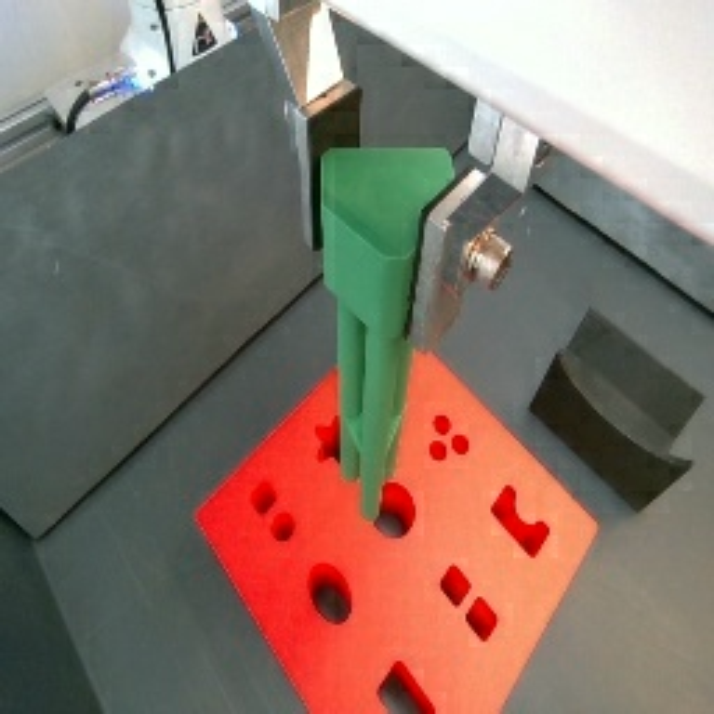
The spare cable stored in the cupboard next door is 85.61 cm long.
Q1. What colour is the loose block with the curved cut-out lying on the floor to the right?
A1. Dark grey, nearly black

Q2. Is it pixel (x=634, y=241) or pixel (x=160, y=316) that's farther from the camera? Return JSON.
A2. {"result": "pixel (x=634, y=241)"}

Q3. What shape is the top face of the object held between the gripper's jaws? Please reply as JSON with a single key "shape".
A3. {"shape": "triangle with cut-off corners"}

Q4. Find the depth of pixel (x=126, y=177). Use centimeters. Return JSON.
A4. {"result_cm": 37.9}

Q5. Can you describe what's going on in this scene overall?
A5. A metal gripper is holding a green pronged piece above a red board with variously shaped holes. The board sits on a grey surface with grey panels around it, and a dark block with a curved cut-out lies nearby. Part of a white machine is visible in the top left corner.

Q6. Less than 15 cm from the camera: is that where the red block near (x=517, y=573) is? Return JSON.
A6. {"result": false}

Q7. Could you tell me how far apart pixel (x=274, y=525) and the red block near (x=517, y=573) really are? Use centimeters. Return JSON.
A7. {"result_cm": 18.9}

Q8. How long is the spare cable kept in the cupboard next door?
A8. The spare cable is 85.61 cm long.

